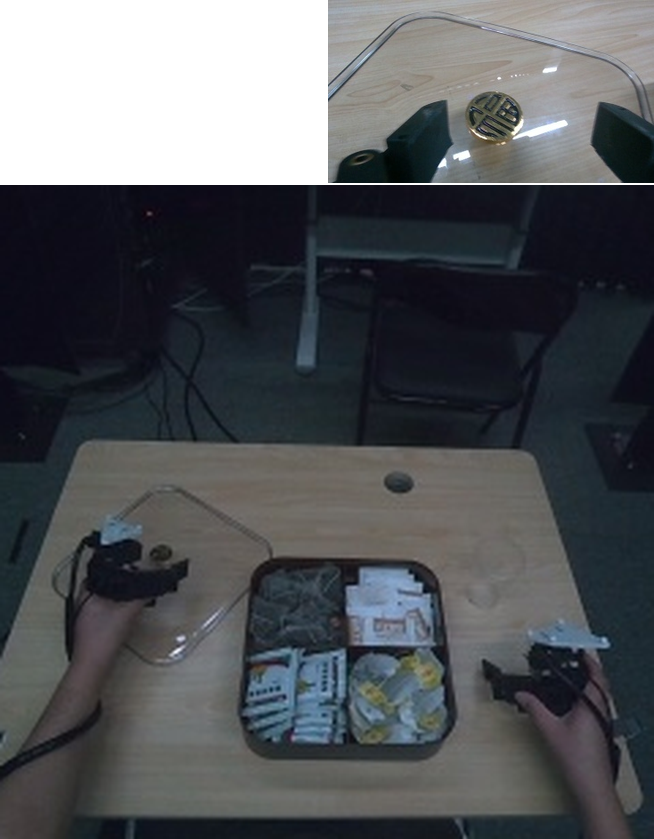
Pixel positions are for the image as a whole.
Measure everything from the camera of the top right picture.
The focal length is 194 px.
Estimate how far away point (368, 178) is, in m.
0.06
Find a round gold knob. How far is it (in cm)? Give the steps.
Position in the image: (493, 117)
Endpoints: (465, 117), (522, 117)
Span in the image = 522 - 465 = 57 px
True span ≈ 3.2 cm
Distance from the camera = focal length * true span / span in the image = 194 * 3.2 / 57 = 10.9 cm
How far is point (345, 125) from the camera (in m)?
0.13
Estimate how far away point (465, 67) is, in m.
0.17
